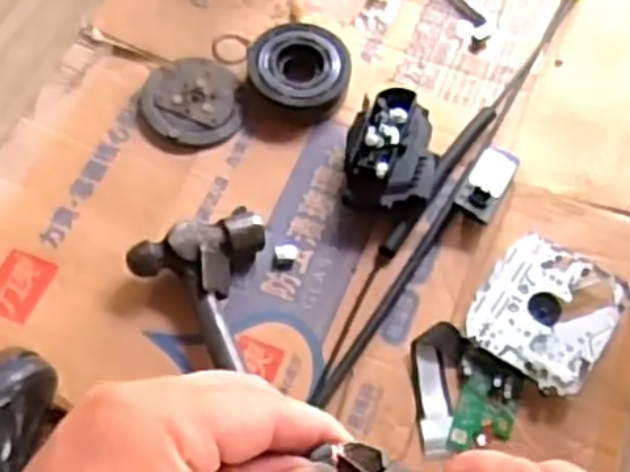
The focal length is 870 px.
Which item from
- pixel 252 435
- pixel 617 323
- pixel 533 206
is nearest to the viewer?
pixel 252 435

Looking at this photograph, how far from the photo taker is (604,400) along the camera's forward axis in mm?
746

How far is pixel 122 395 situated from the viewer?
0.821 feet

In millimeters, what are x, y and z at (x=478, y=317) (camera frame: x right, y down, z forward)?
(145, 73, 768)

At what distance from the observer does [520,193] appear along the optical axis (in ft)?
2.776

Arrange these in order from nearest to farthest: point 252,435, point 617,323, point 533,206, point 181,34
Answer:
point 252,435, point 617,323, point 533,206, point 181,34

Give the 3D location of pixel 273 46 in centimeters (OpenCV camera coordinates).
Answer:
(-4.2, -19.4, 89.1)

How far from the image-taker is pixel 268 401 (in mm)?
266

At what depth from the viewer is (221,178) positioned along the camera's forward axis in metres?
0.855

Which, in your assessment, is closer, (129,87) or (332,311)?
(332,311)

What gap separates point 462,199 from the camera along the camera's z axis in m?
0.808

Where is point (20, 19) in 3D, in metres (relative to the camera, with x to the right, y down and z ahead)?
(-0.321, -0.237, 0.962)

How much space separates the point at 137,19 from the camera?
3.101ft

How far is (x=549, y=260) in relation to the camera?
784mm

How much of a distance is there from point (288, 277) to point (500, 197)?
217 mm

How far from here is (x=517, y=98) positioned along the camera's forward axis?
90.4 cm

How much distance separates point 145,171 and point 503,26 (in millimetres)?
417

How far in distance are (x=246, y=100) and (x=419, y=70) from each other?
0.625 feet

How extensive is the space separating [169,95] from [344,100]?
17.8cm

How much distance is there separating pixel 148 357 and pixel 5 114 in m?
0.316

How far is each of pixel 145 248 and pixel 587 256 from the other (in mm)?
402

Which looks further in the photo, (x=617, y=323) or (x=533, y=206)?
(x=533, y=206)

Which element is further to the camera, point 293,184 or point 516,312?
point 293,184
